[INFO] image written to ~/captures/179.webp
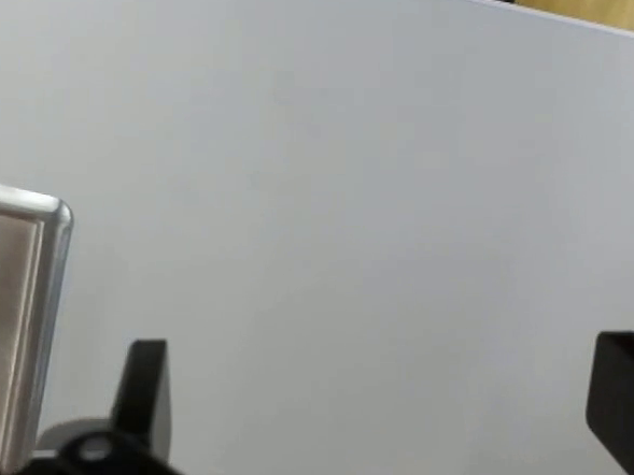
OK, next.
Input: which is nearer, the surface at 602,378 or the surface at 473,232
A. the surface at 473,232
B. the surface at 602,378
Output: B. the surface at 602,378
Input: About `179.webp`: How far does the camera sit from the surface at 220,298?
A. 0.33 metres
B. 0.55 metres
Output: A. 0.33 metres
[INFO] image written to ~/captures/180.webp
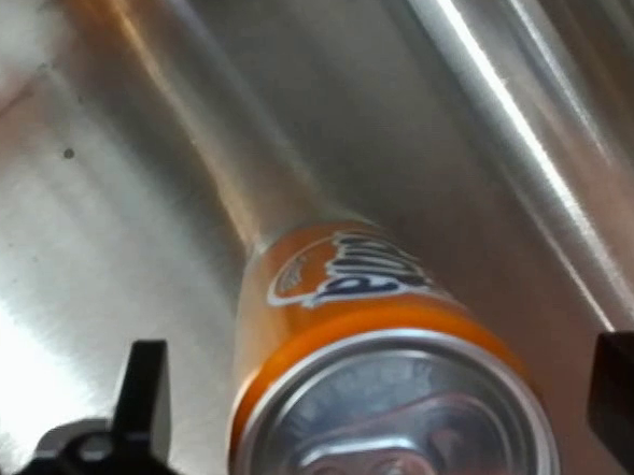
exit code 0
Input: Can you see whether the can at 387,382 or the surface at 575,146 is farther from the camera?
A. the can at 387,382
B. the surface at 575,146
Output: B. the surface at 575,146
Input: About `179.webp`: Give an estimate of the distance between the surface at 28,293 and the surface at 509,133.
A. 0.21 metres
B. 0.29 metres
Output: A. 0.21 metres
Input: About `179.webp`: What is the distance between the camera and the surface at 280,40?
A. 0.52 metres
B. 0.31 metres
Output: B. 0.31 metres
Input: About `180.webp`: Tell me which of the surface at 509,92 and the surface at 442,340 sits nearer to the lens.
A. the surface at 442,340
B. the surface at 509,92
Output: A. the surface at 442,340
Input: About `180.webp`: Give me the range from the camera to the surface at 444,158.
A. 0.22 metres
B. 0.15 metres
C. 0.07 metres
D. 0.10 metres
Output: A. 0.22 metres
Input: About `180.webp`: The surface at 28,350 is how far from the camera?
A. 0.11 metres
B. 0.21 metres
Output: B. 0.21 metres
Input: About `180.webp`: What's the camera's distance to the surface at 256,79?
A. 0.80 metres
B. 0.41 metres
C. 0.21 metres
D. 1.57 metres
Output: C. 0.21 metres
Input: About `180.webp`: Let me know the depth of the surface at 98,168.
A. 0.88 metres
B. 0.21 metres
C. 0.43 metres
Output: B. 0.21 metres
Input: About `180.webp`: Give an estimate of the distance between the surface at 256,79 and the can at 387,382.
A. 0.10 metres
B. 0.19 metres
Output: A. 0.10 metres
